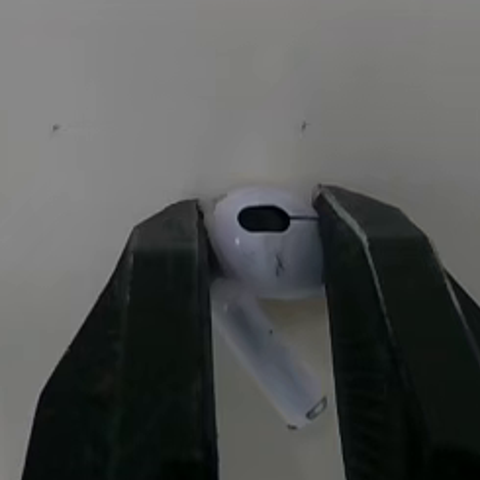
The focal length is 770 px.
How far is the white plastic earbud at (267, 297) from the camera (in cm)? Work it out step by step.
Real span ≈ 2.9 cm
Edges: (260, 189), (275, 406)
Apparent span = √((275 − 260)² + (406 − 189)²) = 218 px
Depth = focal length × real span ÷ apparent span = 770 × 2.9 ÷ 218 = 10.2 cm
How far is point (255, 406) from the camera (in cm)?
10.1
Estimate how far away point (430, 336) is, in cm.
6.8
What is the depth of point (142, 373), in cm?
6.7
